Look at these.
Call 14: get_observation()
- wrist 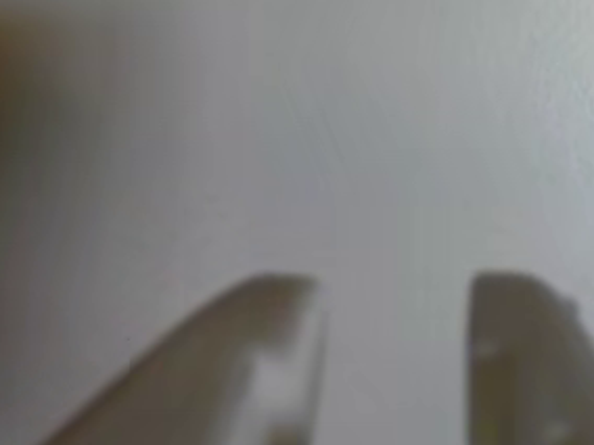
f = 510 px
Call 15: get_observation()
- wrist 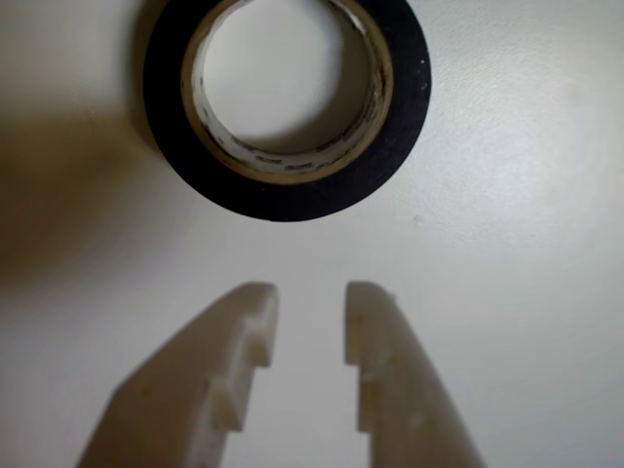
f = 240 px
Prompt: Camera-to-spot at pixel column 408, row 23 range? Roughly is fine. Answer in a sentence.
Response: It's roughly 11cm from the lens.

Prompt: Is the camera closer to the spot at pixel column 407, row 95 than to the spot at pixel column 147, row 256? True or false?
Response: True

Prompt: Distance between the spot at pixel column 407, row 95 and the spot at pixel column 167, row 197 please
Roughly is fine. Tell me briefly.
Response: roughly 14cm

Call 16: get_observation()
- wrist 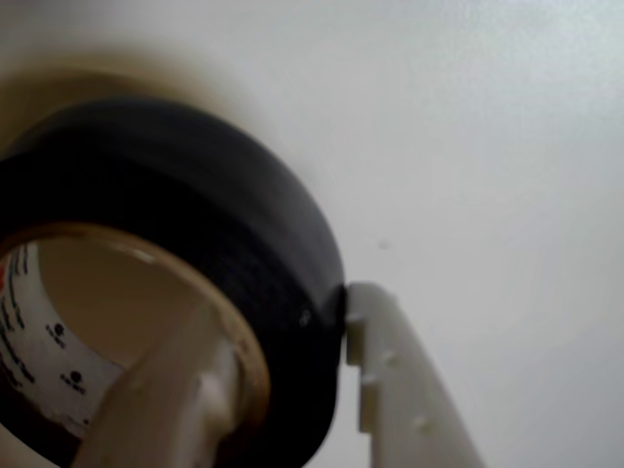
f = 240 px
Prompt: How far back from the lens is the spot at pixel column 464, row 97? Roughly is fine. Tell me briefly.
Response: Maybe 10cm.

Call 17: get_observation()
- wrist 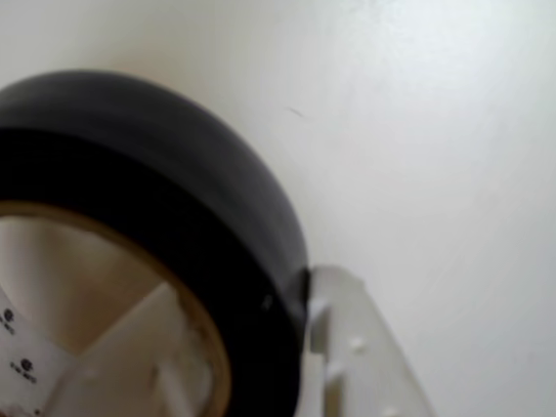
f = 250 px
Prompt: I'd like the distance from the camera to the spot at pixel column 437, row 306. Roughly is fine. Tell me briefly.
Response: Approximately 14cm.

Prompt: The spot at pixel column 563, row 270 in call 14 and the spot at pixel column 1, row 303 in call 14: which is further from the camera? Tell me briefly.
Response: The spot at pixel column 1, row 303 in call 14.

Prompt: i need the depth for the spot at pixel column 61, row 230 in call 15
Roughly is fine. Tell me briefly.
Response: Depth: 15cm.

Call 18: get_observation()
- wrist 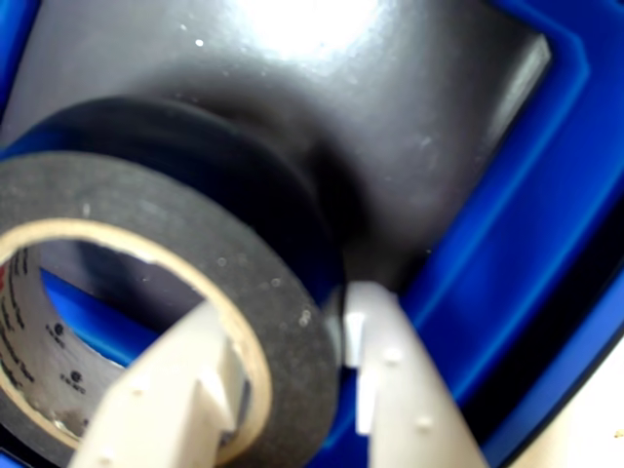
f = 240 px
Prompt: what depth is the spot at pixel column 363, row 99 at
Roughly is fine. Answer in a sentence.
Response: The depth is 13cm.

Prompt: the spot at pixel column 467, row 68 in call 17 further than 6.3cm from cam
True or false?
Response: True

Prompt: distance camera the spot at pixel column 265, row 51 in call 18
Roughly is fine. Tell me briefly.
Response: Roughly 12cm.

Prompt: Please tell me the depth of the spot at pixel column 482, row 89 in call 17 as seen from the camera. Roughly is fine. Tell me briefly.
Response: Maybe 11cm.

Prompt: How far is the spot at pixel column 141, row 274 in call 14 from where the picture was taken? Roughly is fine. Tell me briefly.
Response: About 18cm.

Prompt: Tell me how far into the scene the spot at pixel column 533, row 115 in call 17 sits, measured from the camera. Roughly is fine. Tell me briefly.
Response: About 11cm from the camera.

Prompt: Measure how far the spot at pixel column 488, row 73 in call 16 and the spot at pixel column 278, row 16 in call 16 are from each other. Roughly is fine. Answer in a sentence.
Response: The distance is about 9cm.

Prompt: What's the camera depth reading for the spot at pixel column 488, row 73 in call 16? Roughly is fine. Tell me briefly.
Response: Somewhere near 10cm.

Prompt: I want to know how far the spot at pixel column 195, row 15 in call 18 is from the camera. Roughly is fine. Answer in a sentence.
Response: It's 12cm away.

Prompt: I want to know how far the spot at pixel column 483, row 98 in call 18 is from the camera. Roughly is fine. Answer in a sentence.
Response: It's roughly 12cm from the lens.

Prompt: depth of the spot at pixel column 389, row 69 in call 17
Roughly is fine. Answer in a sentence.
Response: It's 11cm away.

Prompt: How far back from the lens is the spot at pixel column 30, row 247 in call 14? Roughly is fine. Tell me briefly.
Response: Approximately 18cm.

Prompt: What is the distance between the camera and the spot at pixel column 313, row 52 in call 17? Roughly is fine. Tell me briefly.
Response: Roughly 11cm.

